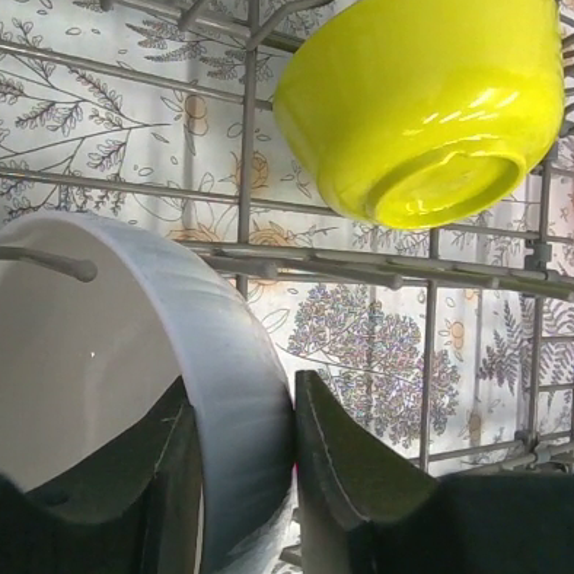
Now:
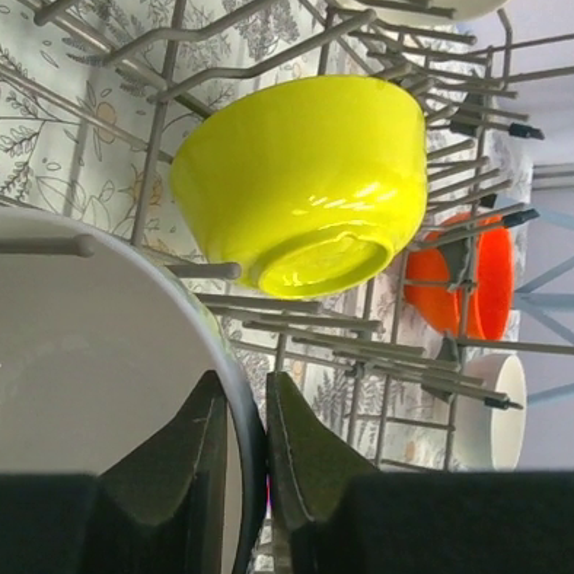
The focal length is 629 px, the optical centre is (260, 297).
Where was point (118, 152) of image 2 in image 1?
[215, 111]
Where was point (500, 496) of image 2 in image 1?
on the gripper
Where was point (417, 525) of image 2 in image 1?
on the gripper
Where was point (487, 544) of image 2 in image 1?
on the gripper
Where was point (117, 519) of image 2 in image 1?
on the gripper
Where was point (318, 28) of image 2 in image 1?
out of view
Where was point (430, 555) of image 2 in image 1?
on the gripper
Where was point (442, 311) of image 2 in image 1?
out of view
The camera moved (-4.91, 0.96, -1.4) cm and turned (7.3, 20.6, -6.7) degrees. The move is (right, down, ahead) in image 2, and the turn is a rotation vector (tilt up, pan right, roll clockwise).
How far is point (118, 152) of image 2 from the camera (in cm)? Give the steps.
Same point in image 1: (215, 111)
Lens distortion: small
Without the rotation = (215, 111) rotated by (-7.3, -20.6, 6.7) degrees = (-4, 166)
Disparity in x = -4 − 118 = -122 px
Pixels from centre = -4 − 260 = -264 px
Depth = (focal length × move right − pixels from centre × move ahead) ÷ disparity = (629 × (-4.91) − (-264) × (-1.4)) ÷ (-122) = (-3088.39 − 369.6) ÷ (-122) = -3457.99 ÷ (-122) = 28.3 cm
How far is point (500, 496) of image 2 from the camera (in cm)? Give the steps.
Same point in image 1: it moves with the camera, so can't triangulate
Estimated depth ≈ 3.4 cm
